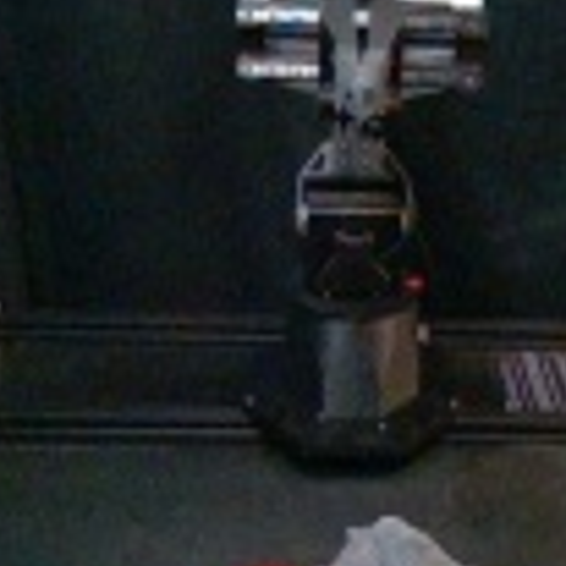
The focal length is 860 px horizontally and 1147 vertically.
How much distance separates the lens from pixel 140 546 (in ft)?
2.304

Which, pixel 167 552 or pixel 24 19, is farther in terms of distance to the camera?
pixel 24 19

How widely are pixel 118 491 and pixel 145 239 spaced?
0.327 meters

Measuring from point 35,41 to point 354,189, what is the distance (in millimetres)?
441

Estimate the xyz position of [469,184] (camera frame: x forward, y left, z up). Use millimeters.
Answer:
(994, -217, 85)

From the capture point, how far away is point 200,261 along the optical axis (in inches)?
41.28

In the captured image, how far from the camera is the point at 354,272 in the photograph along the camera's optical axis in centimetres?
76.1

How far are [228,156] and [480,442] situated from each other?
0.399 m

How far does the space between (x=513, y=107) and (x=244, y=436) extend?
42.3cm

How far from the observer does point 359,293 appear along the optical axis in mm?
768

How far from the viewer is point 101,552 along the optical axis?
0.703 meters

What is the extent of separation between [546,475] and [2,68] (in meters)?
0.681

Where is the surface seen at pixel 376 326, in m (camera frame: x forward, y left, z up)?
(0.758, -0.083, -0.030)

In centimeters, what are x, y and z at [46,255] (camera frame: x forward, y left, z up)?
(105.9, 28.1, 2.3)

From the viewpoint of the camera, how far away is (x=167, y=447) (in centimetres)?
82.4

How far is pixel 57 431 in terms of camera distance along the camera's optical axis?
2.772 feet

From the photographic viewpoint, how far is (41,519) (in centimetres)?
74.9

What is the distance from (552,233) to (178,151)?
0.443 meters

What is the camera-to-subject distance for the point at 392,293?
0.772 m
